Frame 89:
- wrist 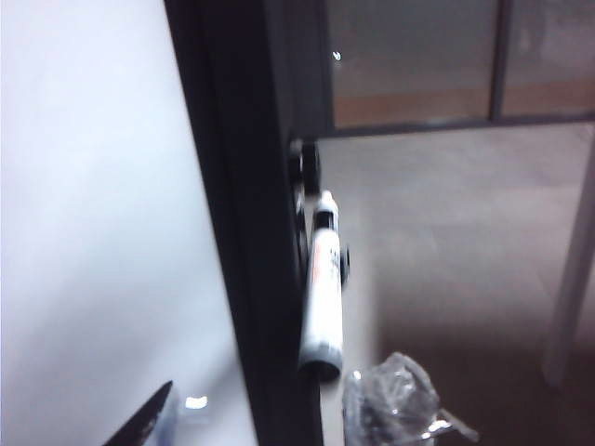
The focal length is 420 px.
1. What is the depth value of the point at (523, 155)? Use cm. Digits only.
246.3
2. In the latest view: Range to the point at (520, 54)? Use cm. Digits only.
267.2
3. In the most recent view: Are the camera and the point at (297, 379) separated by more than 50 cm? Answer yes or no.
no
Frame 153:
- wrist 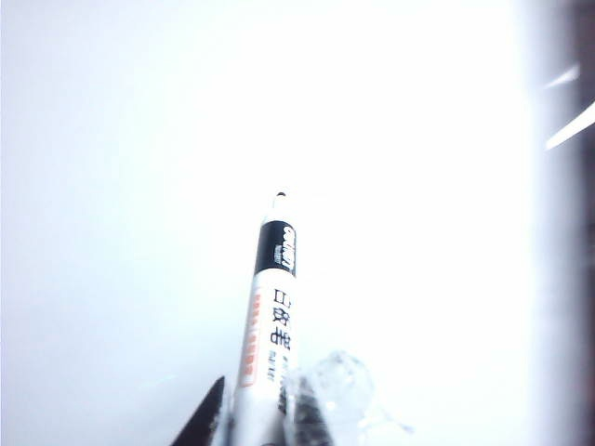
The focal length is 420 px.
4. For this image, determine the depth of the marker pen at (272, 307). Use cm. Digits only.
12.2
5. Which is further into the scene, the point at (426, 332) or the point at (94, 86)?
point at (94, 86)
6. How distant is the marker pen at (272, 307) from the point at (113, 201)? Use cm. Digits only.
26.5
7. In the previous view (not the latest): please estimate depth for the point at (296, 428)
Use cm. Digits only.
22.2
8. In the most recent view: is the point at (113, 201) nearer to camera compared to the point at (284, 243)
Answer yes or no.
no
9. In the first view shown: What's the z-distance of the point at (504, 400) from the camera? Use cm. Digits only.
110.0
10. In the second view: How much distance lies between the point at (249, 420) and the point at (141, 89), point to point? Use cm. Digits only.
33.5
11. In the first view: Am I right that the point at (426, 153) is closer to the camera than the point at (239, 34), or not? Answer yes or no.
no
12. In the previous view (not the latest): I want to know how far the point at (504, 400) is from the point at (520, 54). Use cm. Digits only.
234.1
